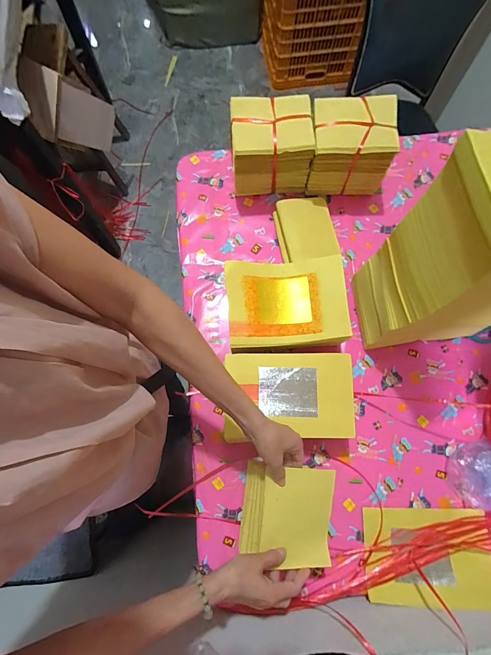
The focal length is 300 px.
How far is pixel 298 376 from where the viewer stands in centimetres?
54.9

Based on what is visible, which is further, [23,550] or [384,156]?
[384,156]

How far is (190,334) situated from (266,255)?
40.6cm

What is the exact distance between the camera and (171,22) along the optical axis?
6.254 feet

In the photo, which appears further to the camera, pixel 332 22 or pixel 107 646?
pixel 332 22

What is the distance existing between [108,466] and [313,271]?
47.7 centimetres

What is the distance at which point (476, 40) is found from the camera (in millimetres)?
1066

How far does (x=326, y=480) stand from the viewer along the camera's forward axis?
0.459 meters

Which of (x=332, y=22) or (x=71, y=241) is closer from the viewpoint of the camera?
(x=71, y=241)

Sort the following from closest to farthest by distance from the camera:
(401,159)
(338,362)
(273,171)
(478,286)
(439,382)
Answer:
(478,286) < (338,362) < (439,382) < (273,171) < (401,159)

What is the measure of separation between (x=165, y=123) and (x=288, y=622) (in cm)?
213.2

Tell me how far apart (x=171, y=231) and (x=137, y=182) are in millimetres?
342

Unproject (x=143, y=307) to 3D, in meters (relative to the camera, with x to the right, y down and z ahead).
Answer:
(-0.114, -0.018, 0.343)

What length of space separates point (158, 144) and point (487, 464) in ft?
6.466

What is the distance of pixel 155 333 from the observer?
358mm

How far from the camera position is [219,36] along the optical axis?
1.827 meters

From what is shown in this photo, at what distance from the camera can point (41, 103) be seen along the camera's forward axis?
117.3 centimetres

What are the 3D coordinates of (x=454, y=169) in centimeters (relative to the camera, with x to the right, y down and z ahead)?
(25.1, -18.4, 39.5)

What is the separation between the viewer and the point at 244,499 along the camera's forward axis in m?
0.527

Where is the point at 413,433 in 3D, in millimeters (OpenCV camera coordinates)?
(342, 222, 594)

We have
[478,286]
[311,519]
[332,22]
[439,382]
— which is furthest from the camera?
[332,22]

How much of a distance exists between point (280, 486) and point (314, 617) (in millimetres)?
263

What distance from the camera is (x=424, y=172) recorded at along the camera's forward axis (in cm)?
76.0
